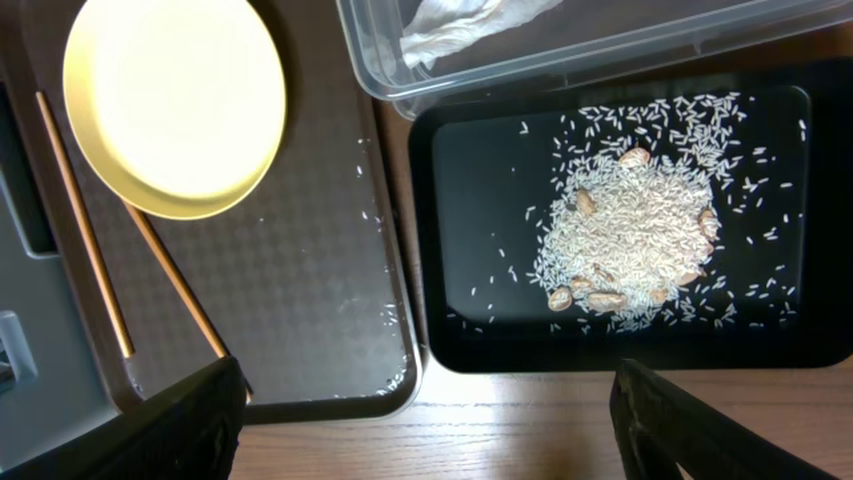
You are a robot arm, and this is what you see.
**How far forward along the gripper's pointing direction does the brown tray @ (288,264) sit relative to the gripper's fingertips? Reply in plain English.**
In the pointing direction, the distance still to close between the jaws and the brown tray @ (288,264) is 24.3 centimeters.

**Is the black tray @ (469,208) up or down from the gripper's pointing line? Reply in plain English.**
In gripper coordinates, the vertical direction toward the black tray @ (469,208) is down.

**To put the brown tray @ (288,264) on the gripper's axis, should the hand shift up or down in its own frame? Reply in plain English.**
In the end effector's frame, pointing straight at the brown tray @ (288,264) requires the gripper to move down.

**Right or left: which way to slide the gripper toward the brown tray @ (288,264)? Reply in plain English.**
In this image, the brown tray @ (288,264) sits on the gripper's left.

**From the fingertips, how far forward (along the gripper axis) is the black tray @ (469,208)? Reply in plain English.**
The remaining forward travel before the fingers are even with the black tray @ (469,208) is 23.3 centimeters.

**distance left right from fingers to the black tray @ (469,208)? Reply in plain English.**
To be in line with the black tray @ (469,208), the fingertips should slide 3.4 centimeters to the right.

